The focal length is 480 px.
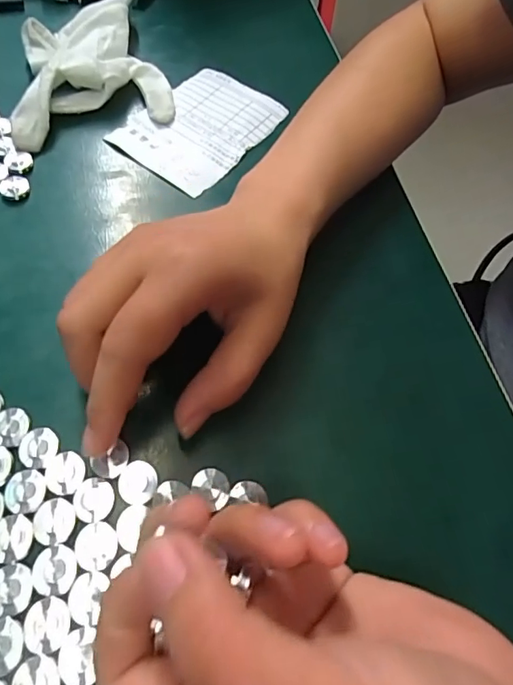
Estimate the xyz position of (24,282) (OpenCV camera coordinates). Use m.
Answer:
(-0.119, -0.031, 0.231)

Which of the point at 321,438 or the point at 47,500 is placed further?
the point at 321,438

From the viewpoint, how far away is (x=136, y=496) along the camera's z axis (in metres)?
0.197

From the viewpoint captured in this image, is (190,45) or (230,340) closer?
(230,340)

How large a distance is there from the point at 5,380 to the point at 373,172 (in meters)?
0.218

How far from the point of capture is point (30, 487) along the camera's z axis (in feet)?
0.631

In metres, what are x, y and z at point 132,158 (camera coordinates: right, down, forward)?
(-0.078, -0.114, 0.272)

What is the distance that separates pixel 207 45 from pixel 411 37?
0.521ft

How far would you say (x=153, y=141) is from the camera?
0.280 metres

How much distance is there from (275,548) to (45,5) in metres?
0.421

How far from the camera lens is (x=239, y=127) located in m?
0.293

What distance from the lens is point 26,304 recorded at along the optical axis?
0.227 meters

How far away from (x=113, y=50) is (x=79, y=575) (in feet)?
0.965

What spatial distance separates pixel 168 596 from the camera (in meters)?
0.122

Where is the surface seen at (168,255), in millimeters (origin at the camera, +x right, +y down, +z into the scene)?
(-34, -34, 173)

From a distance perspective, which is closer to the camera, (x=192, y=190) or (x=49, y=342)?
(x=49, y=342)

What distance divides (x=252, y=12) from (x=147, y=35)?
0.352 feet

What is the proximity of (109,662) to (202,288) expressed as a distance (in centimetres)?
11.0

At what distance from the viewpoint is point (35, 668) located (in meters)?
0.173

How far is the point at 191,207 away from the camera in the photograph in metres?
0.264

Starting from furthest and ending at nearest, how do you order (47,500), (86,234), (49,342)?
(86,234)
(49,342)
(47,500)

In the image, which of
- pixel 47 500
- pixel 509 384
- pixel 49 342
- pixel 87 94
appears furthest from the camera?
pixel 509 384

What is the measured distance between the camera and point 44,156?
26.3 centimetres
